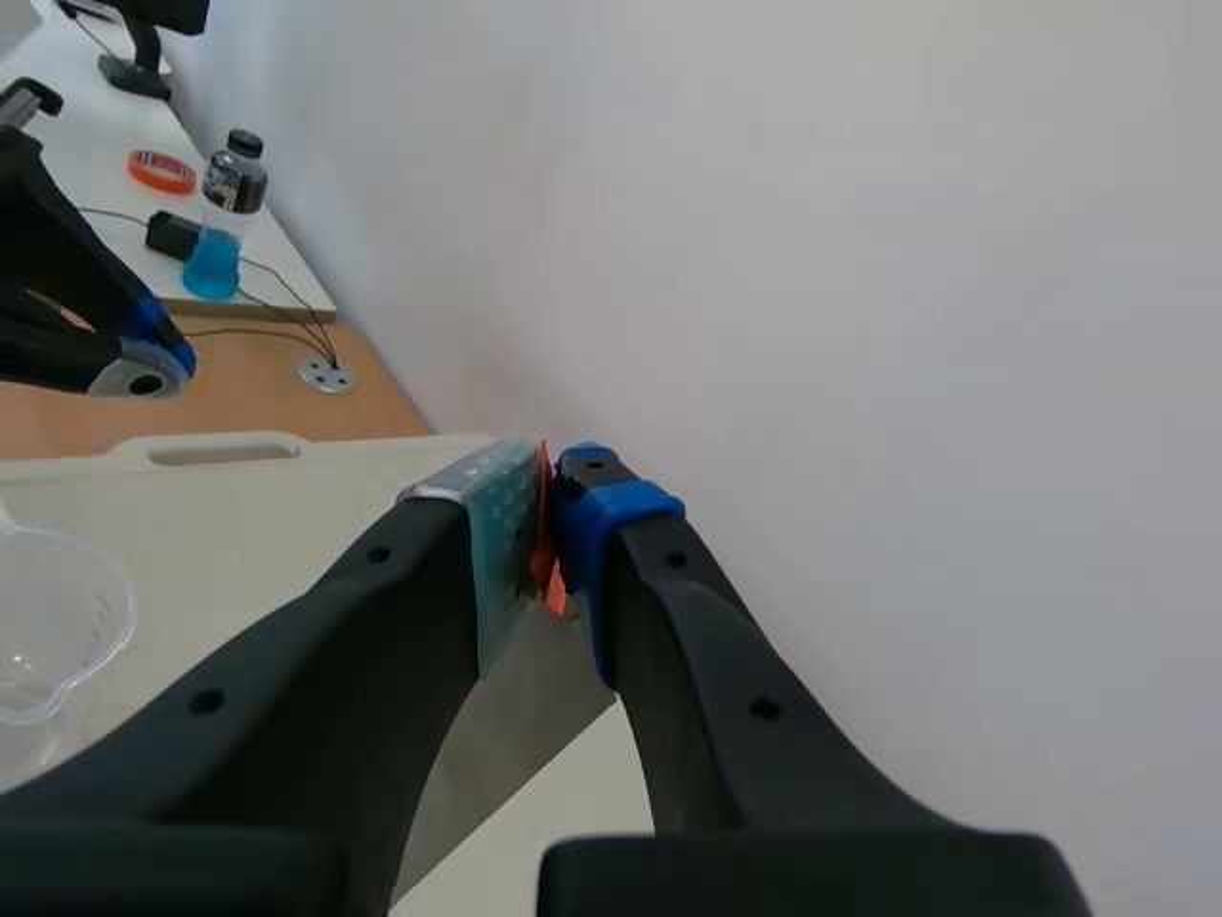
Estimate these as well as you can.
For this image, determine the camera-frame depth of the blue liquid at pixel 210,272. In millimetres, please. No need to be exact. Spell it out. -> Nine hundred seventy millimetres.
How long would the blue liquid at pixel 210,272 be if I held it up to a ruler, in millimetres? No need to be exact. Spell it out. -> Eighty-six millimetres.
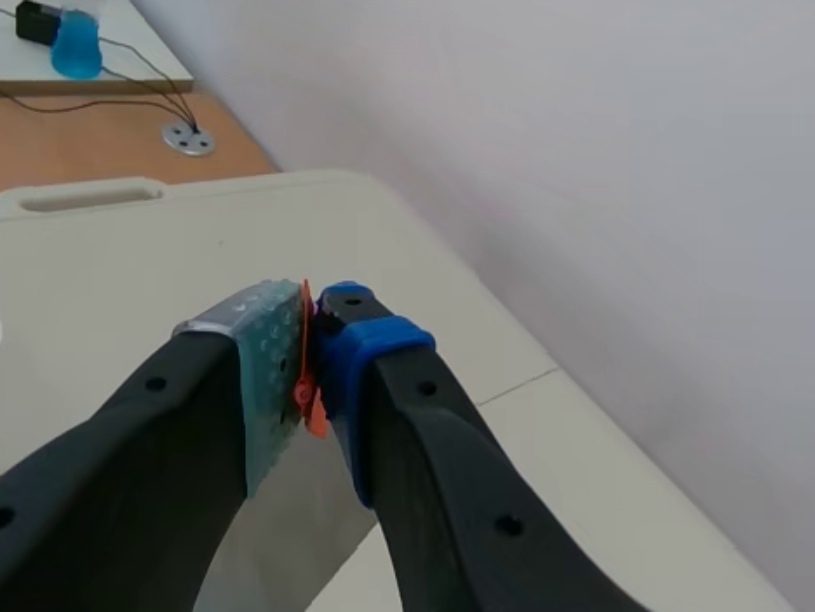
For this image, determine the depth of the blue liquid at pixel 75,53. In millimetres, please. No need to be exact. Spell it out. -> Nine hundred forty-nine millimetres.
